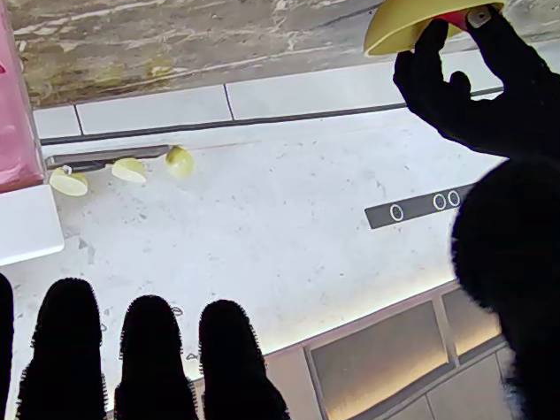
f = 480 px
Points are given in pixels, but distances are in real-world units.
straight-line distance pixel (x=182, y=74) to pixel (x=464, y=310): 66.2 centimeters
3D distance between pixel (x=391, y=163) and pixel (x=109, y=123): 49.2 centimeters
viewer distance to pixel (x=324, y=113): 82.1 centimeters
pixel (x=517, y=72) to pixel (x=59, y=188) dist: 46.4 centimeters
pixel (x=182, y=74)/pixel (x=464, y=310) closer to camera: pixel (x=182, y=74)
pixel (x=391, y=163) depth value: 88.4 centimeters
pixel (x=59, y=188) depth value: 55.4 centimeters
